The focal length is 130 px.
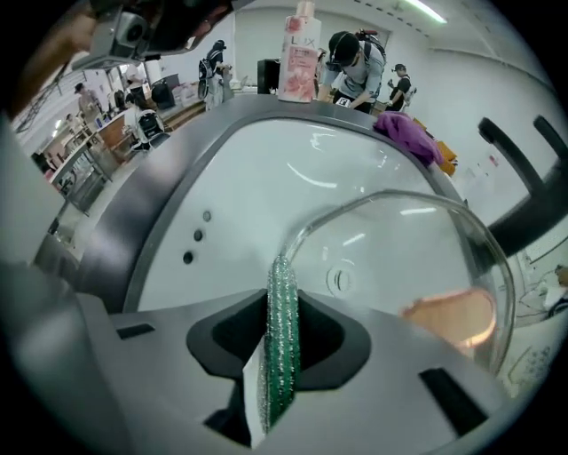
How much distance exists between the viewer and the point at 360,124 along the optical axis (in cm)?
19.4

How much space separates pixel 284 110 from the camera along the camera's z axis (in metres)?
0.19

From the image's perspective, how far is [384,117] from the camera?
168 mm

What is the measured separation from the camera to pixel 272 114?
0.18 meters

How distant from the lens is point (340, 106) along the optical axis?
26.5 cm

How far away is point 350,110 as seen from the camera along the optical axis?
0.25m

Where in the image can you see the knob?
(453,319)

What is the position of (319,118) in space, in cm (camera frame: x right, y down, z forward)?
(6.1, -17.9, 18.6)

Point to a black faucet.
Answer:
(523,177)

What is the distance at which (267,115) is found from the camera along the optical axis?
183 millimetres

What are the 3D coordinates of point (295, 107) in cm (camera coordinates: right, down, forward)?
(2.2, -22.3, 20.6)

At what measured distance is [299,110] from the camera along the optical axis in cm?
19.7
